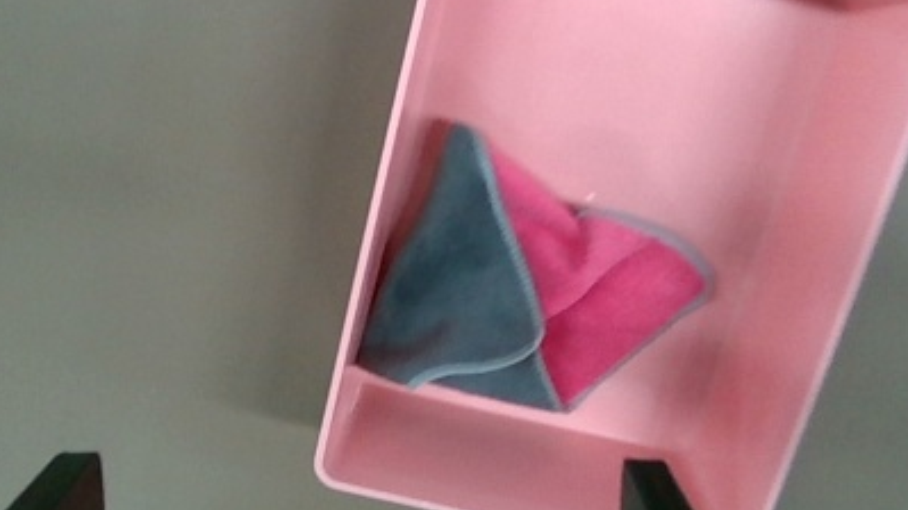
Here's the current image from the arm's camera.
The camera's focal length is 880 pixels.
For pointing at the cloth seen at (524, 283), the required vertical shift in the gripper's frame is down.
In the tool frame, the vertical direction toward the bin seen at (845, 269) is down.
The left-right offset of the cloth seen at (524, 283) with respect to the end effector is 0.070 m right.
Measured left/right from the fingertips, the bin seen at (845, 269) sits 0.220 m right.
